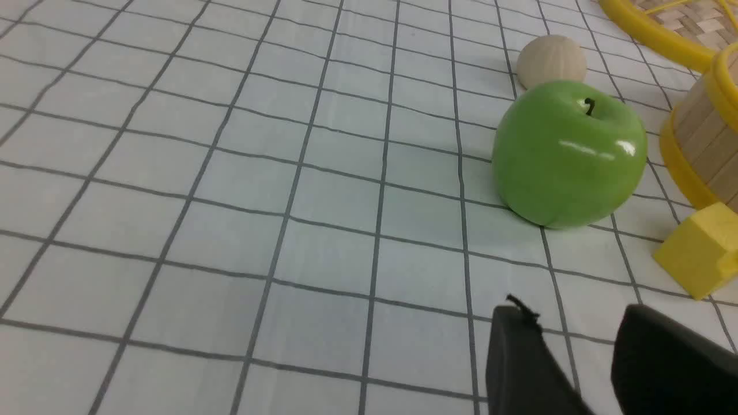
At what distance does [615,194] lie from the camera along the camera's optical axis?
0.884ft

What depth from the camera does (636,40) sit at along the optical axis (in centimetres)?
52.3

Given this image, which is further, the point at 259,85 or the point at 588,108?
the point at 259,85

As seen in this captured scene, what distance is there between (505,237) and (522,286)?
0.106ft

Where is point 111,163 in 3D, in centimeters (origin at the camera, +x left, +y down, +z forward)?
(12.9, -2.5, 25.9)

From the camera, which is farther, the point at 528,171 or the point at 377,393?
the point at 528,171

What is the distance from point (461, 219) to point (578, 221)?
6.3cm

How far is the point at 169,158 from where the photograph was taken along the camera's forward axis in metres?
0.270

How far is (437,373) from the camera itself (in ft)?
0.728

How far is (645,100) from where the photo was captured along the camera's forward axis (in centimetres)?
43.9

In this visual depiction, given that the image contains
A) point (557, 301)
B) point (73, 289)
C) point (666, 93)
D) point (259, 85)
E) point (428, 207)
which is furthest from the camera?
point (666, 93)

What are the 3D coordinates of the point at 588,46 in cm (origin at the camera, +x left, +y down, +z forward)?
(-20.0, -15.5, 48.6)

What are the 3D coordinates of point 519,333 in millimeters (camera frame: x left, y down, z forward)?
(-28, 23, 100)

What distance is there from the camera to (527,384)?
0.284 ft

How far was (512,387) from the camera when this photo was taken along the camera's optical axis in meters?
0.087

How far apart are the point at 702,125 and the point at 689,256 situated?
11.6 cm

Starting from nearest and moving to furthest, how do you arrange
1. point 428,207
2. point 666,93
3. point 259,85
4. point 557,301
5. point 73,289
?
point 73,289 → point 557,301 → point 428,207 → point 259,85 → point 666,93

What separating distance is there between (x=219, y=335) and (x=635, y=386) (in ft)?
0.512

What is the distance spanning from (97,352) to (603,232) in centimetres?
27.0

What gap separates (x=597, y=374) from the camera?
0.241 metres

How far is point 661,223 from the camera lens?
33.0cm

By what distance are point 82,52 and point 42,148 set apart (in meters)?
0.087

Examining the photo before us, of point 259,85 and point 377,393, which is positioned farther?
point 259,85
